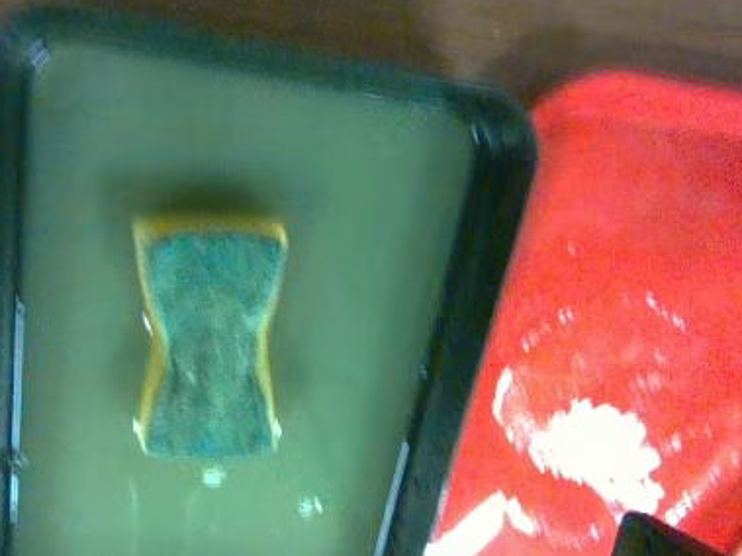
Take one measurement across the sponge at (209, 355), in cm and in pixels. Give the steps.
Physical size ≈ 9.4 cm
Endpoints: (209, 220), (209, 457)
Apparent size = 457 − 220 = 237 px
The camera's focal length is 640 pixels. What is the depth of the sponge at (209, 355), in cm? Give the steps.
Depth = focal length × physical size / apparent size = 640 × 9.4 / 237 = 25.4 cm
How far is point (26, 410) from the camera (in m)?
0.263
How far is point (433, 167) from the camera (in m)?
0.260
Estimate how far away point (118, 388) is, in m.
0.269
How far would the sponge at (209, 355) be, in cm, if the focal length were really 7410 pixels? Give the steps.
Depth = focal length × physical size / apparent size = 7410 × 9.4 / 237 = 293.9 cm
